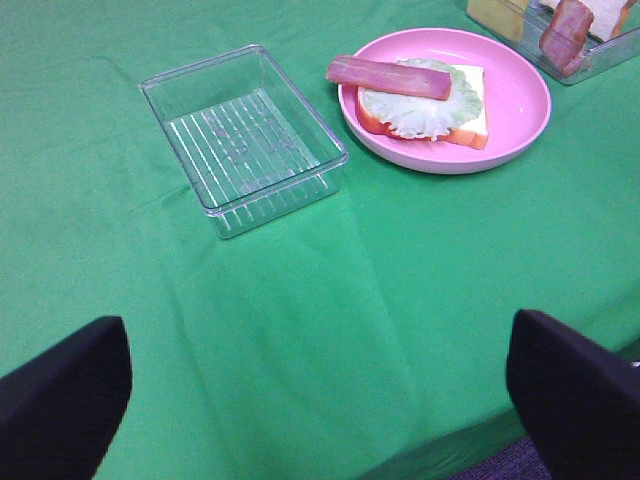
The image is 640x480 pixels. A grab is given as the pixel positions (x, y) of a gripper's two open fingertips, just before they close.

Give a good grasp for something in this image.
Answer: [[268, 114], [315, 101]]

